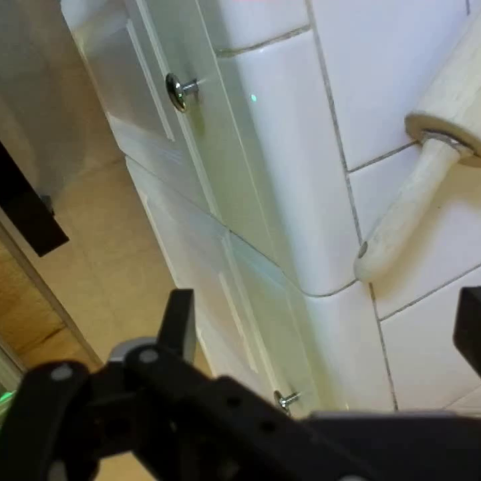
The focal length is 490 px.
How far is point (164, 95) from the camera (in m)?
0.481
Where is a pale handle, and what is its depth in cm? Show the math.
Pixel: (385, 241)
Edges: (361, 280), (446, 143)
Span in the image = √((446 - 361)² + (280 - 143)²) = 161 px
Physical span ≈ 8.9 cm
Depth = focal length · physical span / span in the image = 490 · 8.9 / 161 = 27.1 cm
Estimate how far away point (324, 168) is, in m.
0.286
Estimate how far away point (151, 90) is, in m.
0.523
